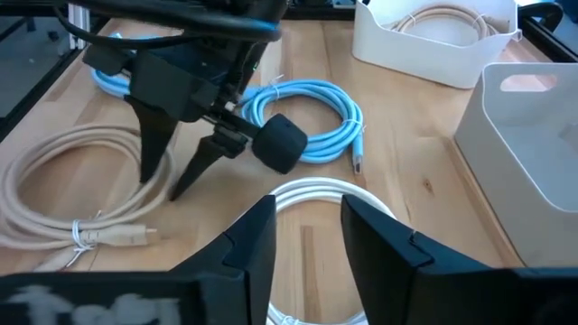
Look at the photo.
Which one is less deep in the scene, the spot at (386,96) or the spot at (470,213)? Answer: spot at (470,213)
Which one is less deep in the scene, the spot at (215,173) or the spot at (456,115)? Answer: spot at (215,173)
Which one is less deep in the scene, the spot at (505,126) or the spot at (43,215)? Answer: spot at (43,215)
